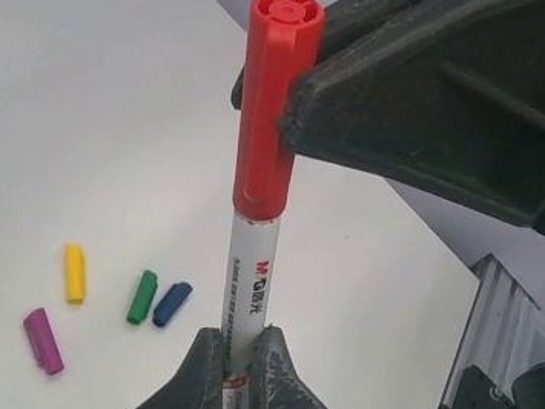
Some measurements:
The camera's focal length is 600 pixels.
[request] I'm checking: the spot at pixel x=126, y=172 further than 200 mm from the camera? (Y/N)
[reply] Y
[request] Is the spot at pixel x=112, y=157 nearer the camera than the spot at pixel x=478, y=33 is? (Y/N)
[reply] N
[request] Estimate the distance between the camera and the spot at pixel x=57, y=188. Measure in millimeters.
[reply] 443 mm
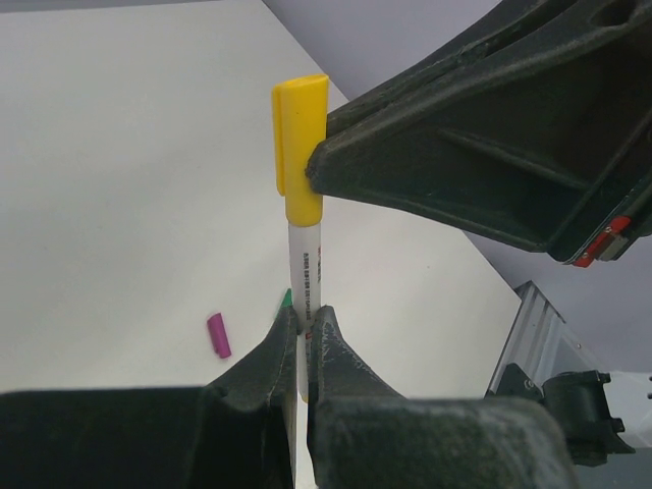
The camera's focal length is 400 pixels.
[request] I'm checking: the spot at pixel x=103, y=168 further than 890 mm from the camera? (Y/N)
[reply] N
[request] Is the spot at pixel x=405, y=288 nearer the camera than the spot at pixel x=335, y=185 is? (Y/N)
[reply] N
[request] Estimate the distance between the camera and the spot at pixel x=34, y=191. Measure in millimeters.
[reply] 348 mm
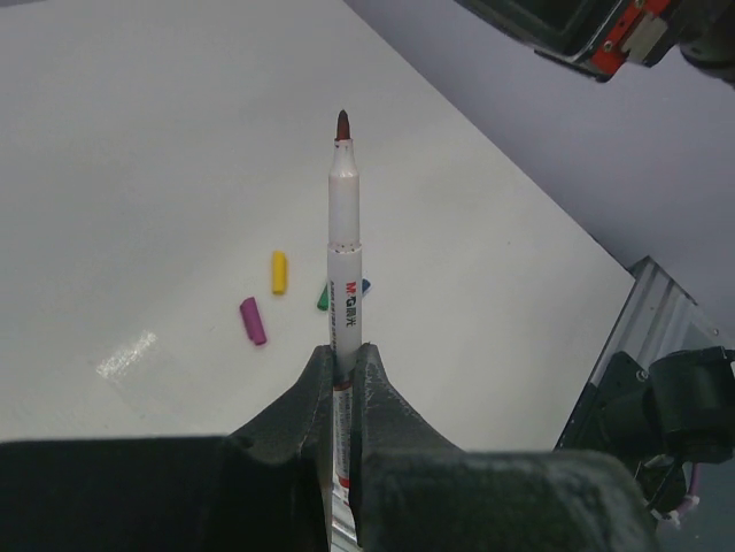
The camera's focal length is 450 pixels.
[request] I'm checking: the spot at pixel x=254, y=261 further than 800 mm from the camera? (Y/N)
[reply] N
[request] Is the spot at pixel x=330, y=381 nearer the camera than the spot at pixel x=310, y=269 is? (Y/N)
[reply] Y
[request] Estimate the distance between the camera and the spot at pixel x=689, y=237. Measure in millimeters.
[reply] 609 mm
